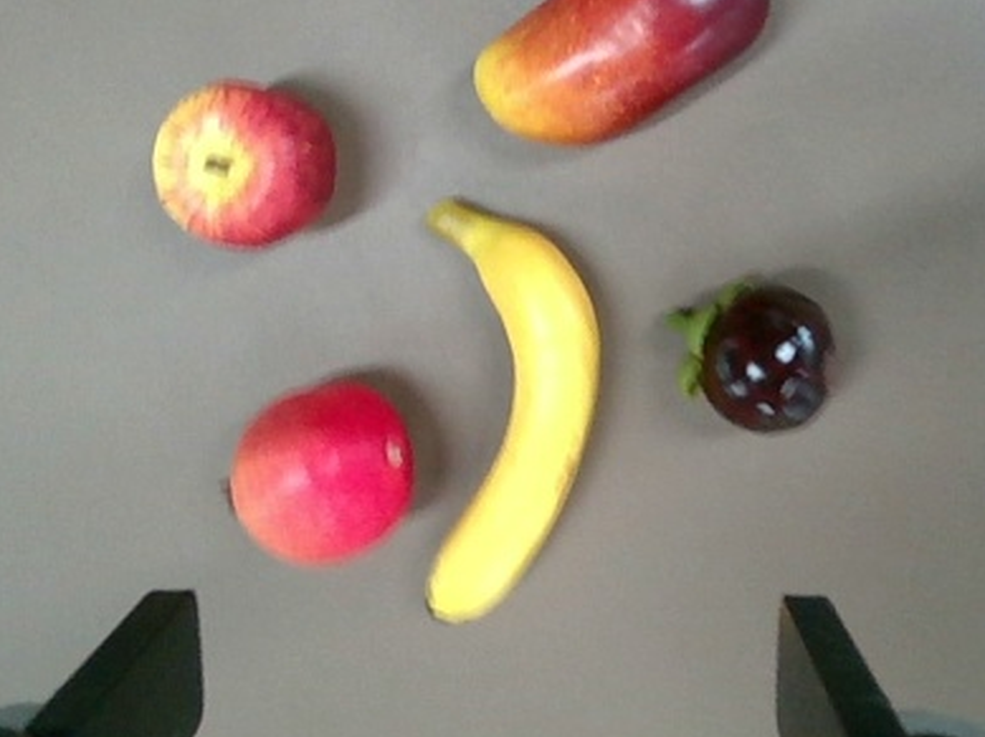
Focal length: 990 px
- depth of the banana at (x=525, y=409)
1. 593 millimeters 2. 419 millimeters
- 2
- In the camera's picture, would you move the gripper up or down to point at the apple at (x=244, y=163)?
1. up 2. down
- 1
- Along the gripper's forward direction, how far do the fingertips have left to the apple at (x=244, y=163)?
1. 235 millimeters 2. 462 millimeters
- 1
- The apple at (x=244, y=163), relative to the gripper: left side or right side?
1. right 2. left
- 2
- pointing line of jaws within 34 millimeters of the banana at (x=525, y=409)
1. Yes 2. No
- 1
